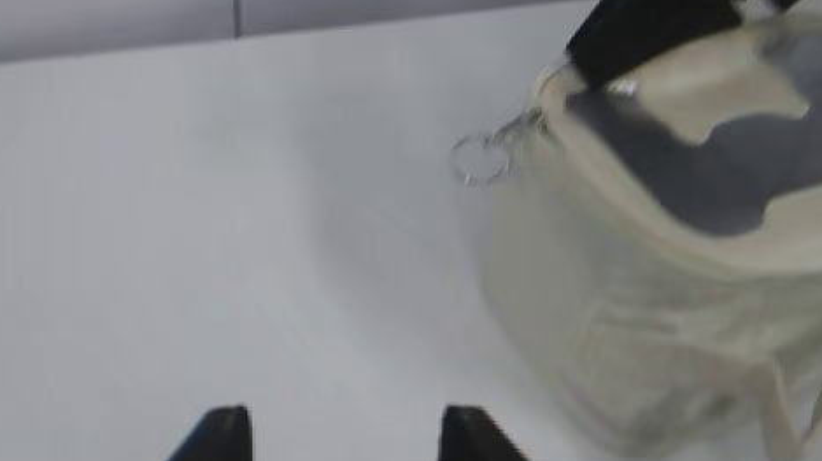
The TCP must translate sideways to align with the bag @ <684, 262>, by 14.1 cm to the right.
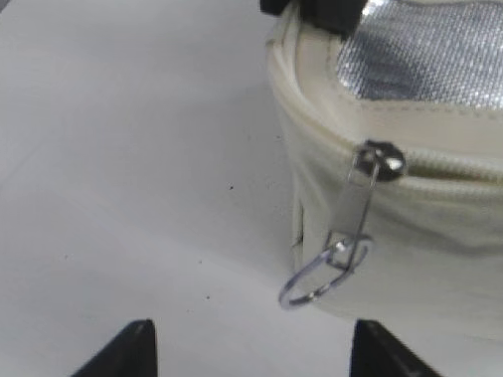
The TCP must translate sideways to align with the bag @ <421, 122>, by 4.3 cm to the right.
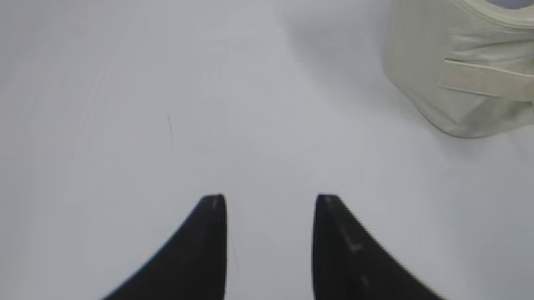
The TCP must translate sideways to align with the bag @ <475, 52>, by 17.5 cm to the right.
